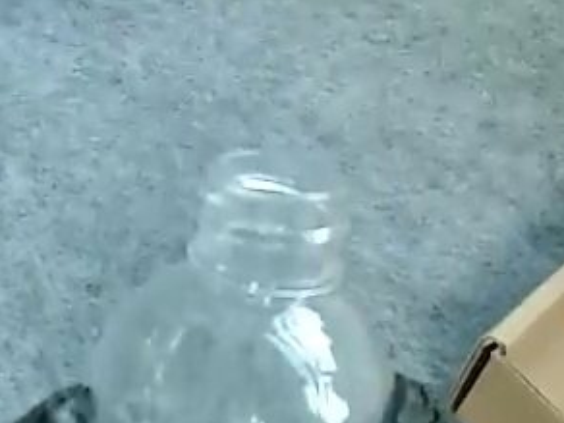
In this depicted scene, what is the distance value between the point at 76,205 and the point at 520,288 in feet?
0.458

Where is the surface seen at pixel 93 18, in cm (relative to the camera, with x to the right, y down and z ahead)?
(-7.0, -7.2, 32.4)

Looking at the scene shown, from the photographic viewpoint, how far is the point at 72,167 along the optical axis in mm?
278

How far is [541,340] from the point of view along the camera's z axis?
0.240 meters

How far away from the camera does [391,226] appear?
27.9cm

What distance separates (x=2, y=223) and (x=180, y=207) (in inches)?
2.12

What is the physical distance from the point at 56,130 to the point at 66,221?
0.038m

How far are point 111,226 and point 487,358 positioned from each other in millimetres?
119

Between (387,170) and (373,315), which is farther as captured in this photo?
(387,170)

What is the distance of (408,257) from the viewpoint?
272 mm

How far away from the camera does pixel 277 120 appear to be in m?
0.303

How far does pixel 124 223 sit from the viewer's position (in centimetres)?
26.7

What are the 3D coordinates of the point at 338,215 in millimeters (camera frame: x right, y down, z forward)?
(18, 1, 279)

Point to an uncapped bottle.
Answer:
(261, 234)

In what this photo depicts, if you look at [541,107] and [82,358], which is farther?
[541,107]

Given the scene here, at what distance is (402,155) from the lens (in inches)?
11.79

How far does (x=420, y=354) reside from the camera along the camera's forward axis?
0.821 feet
